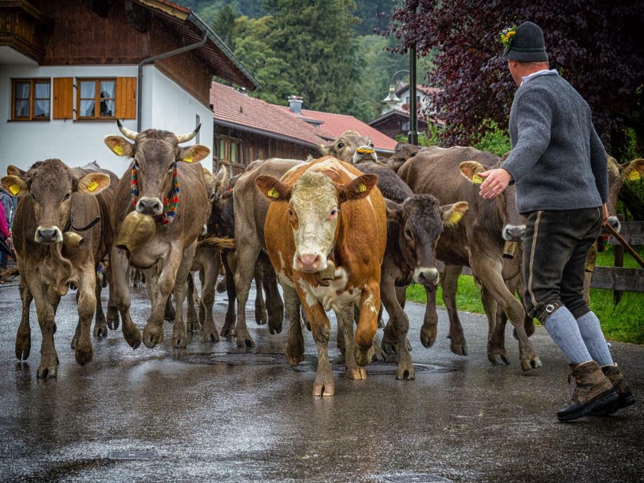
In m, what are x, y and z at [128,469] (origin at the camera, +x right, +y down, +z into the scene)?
(-0.95, 1.12, 4.78)

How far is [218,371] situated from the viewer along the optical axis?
28.0ft

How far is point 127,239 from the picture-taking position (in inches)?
394

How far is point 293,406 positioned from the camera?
6670mm

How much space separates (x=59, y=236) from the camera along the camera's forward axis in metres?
8.49

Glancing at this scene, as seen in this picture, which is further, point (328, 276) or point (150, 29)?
point (150, 29)

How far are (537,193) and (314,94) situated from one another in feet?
243

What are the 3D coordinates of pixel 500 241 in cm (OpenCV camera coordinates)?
(172, 0, 942)

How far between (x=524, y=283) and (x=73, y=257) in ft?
14.6

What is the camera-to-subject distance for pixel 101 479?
4.57 meters

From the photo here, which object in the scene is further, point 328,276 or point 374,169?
point 374,169

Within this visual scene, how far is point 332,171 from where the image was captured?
26.4 ft

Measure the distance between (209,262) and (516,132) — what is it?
22.6 ft

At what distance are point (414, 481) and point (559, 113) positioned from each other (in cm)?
295

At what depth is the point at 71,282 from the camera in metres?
9.18

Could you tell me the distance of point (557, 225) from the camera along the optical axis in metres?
6.34

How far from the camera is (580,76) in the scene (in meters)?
14.3

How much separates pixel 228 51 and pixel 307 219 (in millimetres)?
28647

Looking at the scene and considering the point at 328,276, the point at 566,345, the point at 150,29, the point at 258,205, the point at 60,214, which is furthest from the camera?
the point at 150,29

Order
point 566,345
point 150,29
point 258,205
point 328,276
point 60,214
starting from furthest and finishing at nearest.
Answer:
point 150,29 → point 258,205 → point 60,214 → point 328,276 → point 566,345

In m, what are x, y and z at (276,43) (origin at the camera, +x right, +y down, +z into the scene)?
(-3.69, -15.89, 78.59)

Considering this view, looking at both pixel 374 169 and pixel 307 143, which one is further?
pixel 307 143

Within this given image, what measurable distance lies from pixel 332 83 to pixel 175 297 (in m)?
69.9
